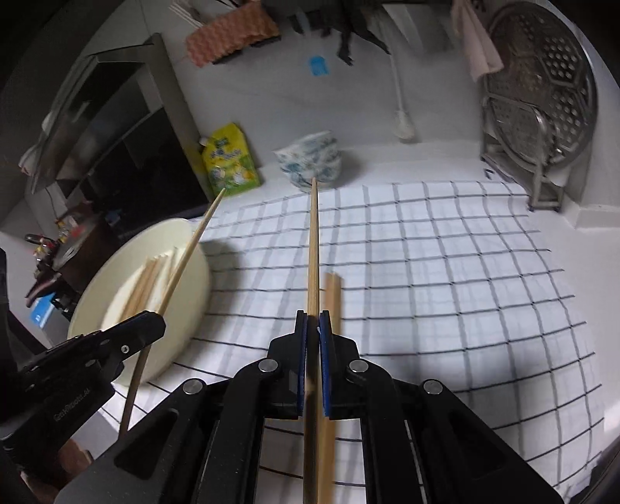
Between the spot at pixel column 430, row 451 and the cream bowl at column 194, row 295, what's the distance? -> 10.9in
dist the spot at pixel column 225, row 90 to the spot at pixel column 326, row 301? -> 20.3in
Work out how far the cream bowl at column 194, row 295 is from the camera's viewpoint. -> 10.2in
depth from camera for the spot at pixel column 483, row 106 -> 12.3in
